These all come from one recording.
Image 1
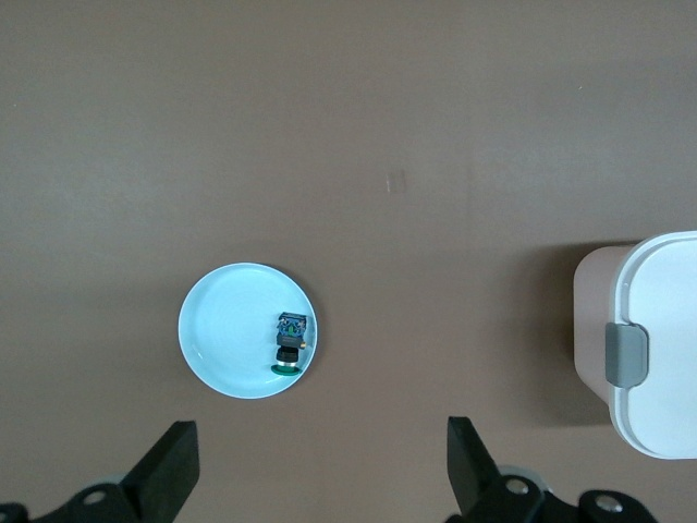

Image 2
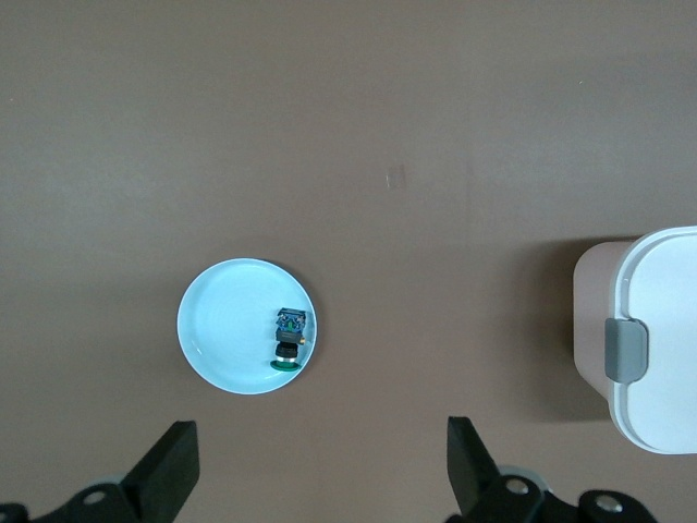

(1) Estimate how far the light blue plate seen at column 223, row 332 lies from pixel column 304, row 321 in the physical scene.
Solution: 4.6 inches
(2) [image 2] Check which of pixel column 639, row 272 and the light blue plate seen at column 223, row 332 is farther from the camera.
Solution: the light blue plate seen at column 223, row 332
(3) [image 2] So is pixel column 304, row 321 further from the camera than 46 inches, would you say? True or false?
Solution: false
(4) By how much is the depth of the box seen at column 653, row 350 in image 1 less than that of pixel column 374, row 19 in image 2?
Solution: 4.4 inches
